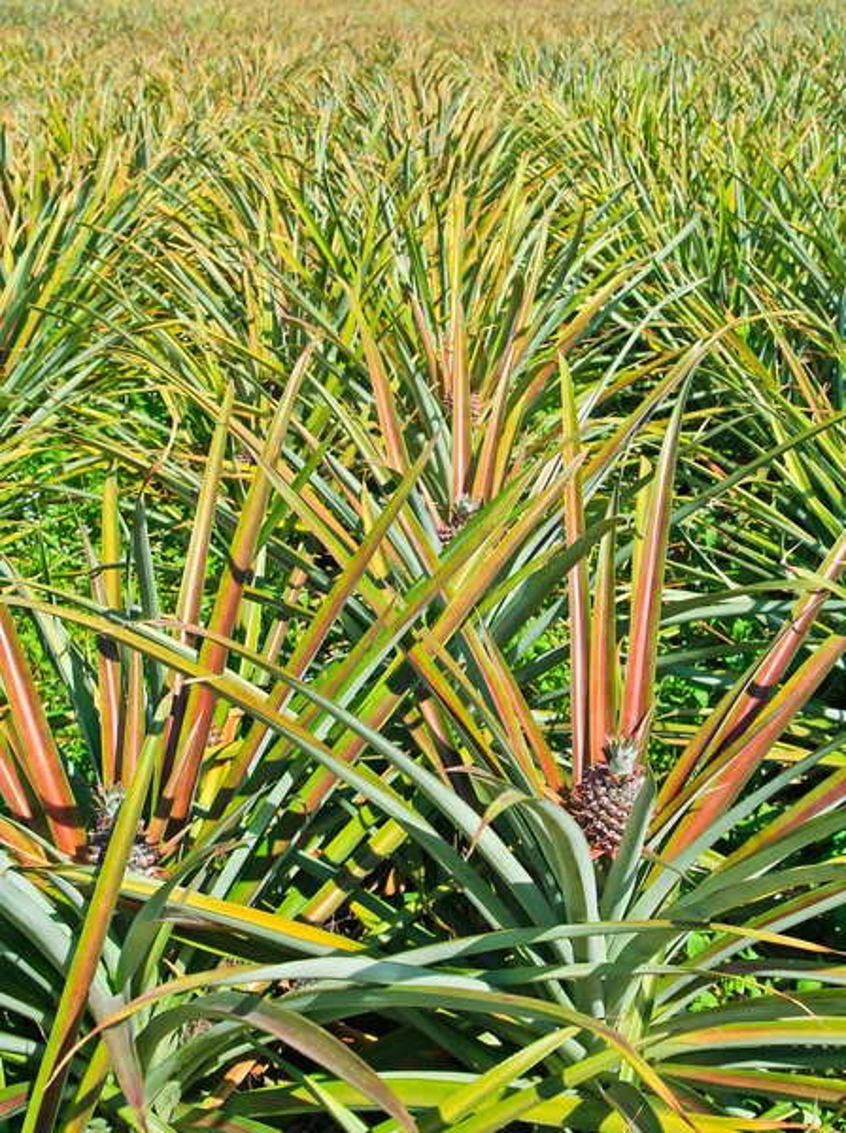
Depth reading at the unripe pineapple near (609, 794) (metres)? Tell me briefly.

Depth: 1.9 m.

